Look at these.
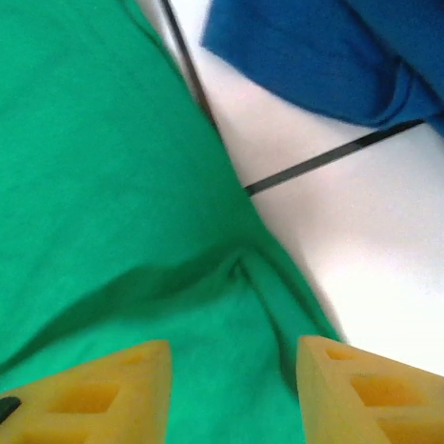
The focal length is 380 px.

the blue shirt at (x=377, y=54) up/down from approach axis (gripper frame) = up: 7cm
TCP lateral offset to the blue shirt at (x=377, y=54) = right: 4cm
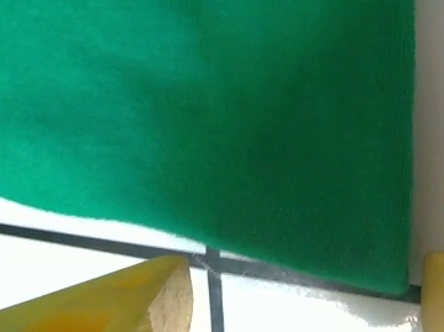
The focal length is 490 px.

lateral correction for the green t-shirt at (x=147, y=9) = left
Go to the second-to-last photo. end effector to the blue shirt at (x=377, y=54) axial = 6cm
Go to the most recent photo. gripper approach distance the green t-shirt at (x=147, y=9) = 4cm
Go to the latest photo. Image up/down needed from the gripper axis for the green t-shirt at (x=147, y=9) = up
